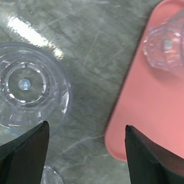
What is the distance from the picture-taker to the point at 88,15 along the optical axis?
0.820 ft

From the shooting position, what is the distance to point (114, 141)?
0.281 meters

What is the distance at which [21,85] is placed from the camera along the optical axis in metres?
0.245

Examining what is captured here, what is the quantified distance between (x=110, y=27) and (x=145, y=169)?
0.204 meters

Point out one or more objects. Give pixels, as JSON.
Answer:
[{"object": "glass", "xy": [13, 89]}]

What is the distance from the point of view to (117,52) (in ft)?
0.871

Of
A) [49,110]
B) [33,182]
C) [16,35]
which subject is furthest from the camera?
[49,110]

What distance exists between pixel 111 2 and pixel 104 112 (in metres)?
0.136

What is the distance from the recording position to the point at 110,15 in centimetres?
25.6

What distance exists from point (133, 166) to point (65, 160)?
0.570 feet

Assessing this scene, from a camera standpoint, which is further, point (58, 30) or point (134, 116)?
point (134, 116)

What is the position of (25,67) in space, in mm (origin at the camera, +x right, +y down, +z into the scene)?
(-77, -28, 243)

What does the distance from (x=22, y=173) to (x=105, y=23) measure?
206 millimetres

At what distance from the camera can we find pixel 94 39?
0.256m

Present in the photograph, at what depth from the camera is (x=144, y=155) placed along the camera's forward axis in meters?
0.090

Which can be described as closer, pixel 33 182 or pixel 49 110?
pixel 33 182

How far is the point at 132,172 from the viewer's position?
12.0cm

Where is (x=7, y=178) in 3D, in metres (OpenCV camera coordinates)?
(-0.033, 0.034, 0.081)
